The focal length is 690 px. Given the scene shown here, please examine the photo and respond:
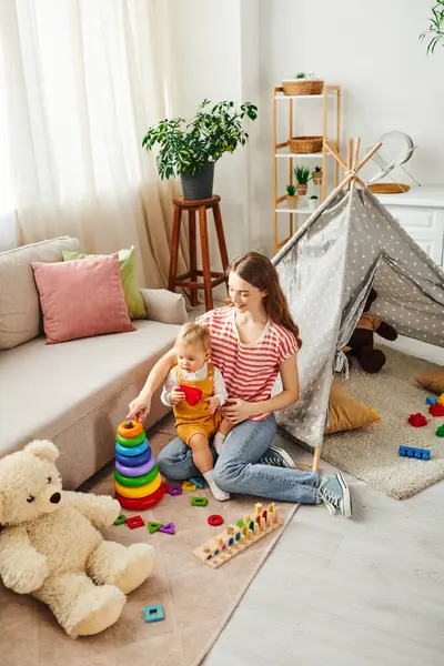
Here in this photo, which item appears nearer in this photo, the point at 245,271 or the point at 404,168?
the point at 245,271

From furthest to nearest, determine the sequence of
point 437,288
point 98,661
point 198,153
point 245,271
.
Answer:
point 198,153 > point 437,288 > point 245,271 > point 98,661

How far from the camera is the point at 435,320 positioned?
10.6 feet

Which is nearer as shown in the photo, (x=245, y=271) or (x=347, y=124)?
(x=245, y=271)

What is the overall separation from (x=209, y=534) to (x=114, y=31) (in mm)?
2766

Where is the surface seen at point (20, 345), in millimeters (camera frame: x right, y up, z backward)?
(-843, -53, -2902)

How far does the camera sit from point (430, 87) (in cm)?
421

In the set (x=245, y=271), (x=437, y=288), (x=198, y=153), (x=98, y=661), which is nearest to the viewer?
(x=98, y=661)

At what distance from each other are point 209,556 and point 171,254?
92.8 inches

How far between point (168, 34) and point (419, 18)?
150 centimetres

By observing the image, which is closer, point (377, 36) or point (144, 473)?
point (144, 473)

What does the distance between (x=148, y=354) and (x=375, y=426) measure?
1.00 meters

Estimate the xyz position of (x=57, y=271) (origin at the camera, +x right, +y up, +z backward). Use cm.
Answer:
(-69, 26, -292)

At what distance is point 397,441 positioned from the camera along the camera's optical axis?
2809 mm

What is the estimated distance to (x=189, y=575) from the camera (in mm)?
2111

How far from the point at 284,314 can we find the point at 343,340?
0.38 metres

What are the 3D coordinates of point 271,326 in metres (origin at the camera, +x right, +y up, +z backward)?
(0.18, 0.02, -2.51)

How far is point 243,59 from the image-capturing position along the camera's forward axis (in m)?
4.30

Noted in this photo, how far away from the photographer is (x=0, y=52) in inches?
118

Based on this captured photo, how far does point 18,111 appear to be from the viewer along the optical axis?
3.10m

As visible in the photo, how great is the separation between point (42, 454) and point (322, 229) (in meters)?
1.41

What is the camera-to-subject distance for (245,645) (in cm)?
185

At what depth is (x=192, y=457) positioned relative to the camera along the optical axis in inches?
101
